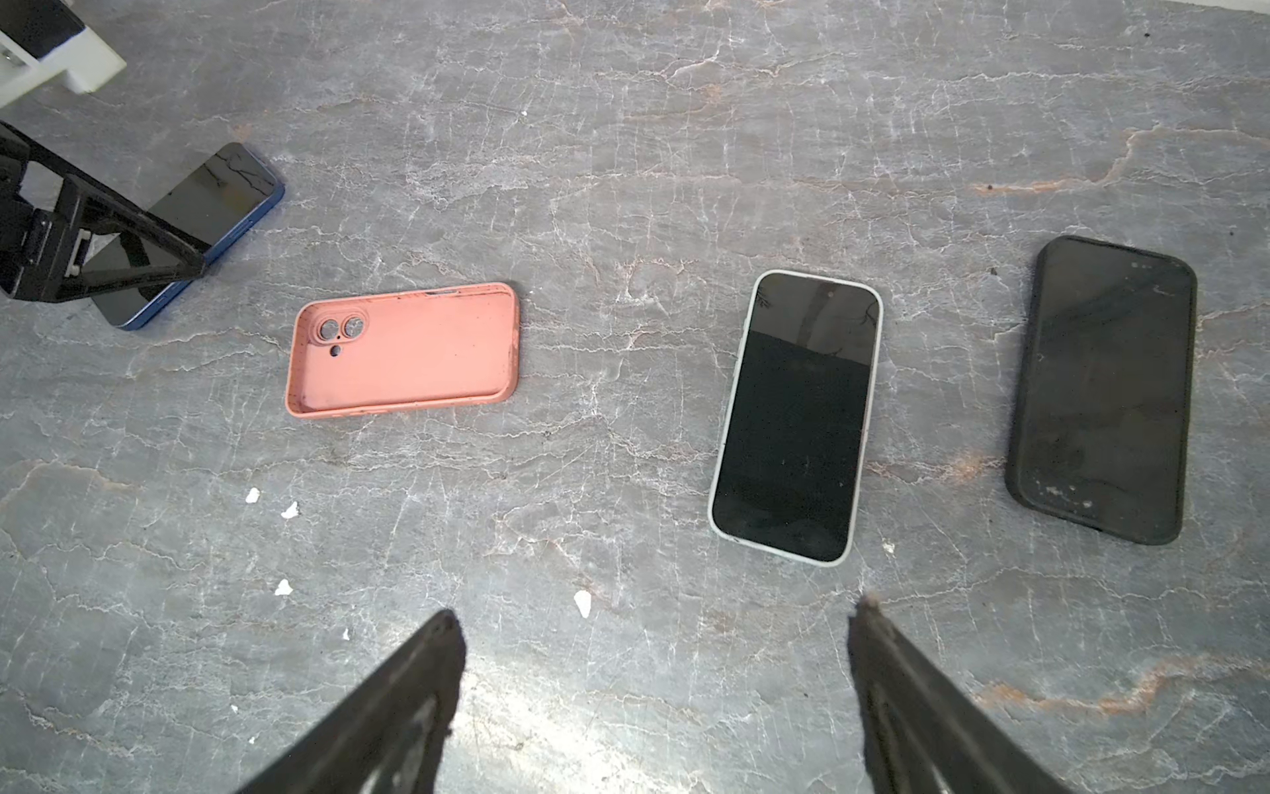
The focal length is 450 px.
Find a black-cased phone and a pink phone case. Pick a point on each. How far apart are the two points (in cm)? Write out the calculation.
Black-cased phone: at (1103, 389), depth ≈ 23.6 cm
Pink phone case: at (405, 351), depth ≈ 29.6 cm
Difference in the image plane ≈ 40.0 cm
Depth difference = 29.6 − 23.6 = 6.0 cm
Distance = √(difference in the image plane² + depth difference²) = √(40.0² + 6.0²) = 40.4 cm
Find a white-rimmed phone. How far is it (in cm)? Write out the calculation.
Location: (798, 412)
Edge pixels: (774, 553), (822, 277)
Apparent size = √((822 − 774)² + (553 − 277)²) = 280 px
True size ≈ 15.0 cm
Depth = focal length × true size ÷ apparent size = 450 × 15.0 ÷ 280 = 24.1 cm
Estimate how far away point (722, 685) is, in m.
0.23
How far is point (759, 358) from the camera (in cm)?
26.0
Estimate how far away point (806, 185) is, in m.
0.30
